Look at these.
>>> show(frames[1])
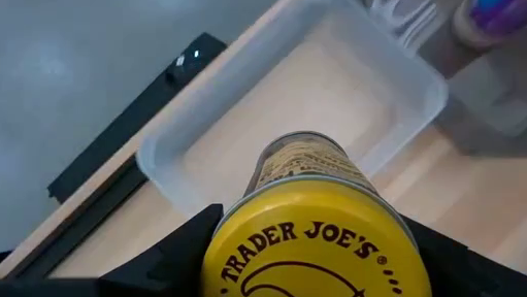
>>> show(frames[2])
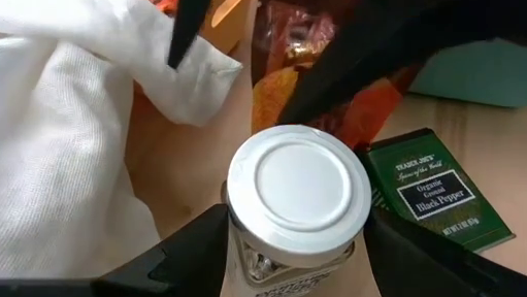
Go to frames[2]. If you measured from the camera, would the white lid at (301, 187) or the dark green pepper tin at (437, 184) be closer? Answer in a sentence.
Between the white lid at (301, 187) and the dark green pepper tin at (437, 184), the one that comes first in depth is the white lid.
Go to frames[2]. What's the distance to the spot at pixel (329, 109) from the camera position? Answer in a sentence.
The z-distance from the camera to the spot at pixel (329, 109) is 4.6 in.
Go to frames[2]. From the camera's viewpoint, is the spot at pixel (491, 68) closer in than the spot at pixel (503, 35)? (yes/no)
no
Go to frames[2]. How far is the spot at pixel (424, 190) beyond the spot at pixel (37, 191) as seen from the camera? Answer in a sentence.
Relative to the camera, the spot at pixel (424, 190) is deeper than the spot at pixel (37, 191) by 4.5 in.
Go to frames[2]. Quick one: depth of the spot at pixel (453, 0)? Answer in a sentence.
As far as I can tell, the spot at pixel (453, 0) is 3.5 in from the camera.
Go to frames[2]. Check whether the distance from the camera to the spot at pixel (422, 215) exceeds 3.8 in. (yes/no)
yes
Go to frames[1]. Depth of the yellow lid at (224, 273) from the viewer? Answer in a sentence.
Measured from the camera, the yellow lid at (224, 273) is 2.6 in away.
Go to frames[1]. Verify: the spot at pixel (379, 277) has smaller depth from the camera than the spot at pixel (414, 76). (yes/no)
yes
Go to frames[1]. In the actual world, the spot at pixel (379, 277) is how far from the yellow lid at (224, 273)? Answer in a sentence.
The estimated distance from the yellow lid at (224, 273) to the spot at pixel (379, 277) is 1.2 in.
